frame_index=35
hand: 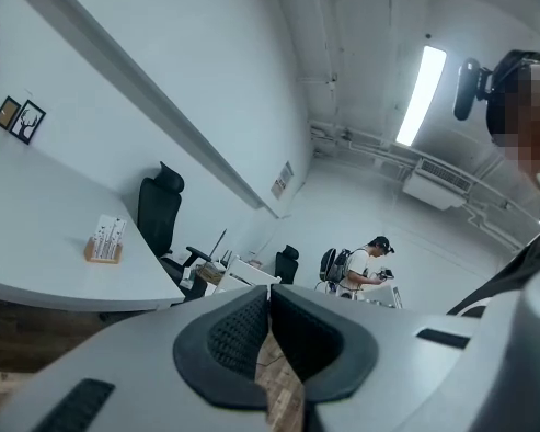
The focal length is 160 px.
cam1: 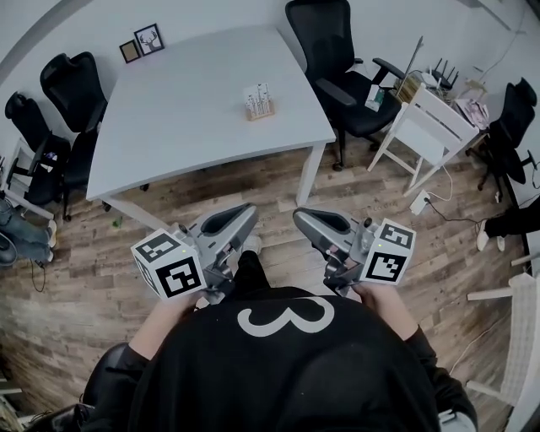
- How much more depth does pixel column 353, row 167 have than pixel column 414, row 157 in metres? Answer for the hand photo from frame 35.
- 0.88 m
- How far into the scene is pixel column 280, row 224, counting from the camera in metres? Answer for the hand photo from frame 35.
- 2.96 m
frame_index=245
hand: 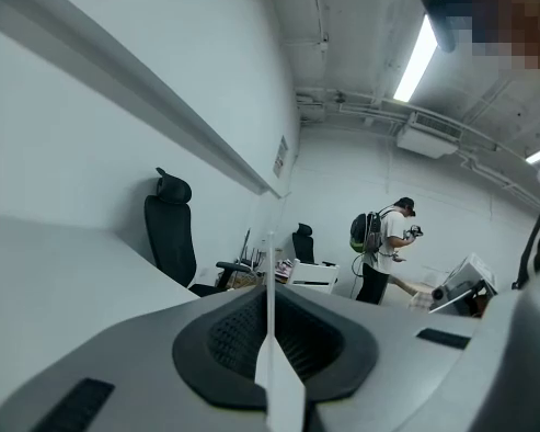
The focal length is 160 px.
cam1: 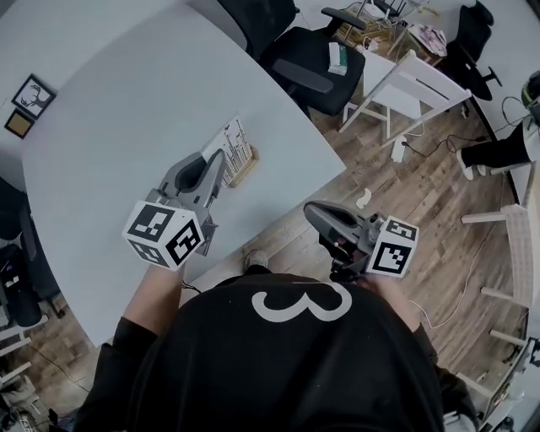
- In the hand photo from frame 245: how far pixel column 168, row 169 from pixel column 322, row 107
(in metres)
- 2.47 m
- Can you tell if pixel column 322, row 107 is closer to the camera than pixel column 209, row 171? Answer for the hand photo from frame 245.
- nope
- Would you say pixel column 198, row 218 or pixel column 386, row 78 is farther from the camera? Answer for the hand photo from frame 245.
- pixel column 386, row 78
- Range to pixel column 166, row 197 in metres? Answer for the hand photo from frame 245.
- 0.75 m
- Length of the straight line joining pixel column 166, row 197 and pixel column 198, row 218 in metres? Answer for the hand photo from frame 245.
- 0.49 m
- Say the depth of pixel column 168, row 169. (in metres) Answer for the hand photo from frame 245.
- 0.86 m
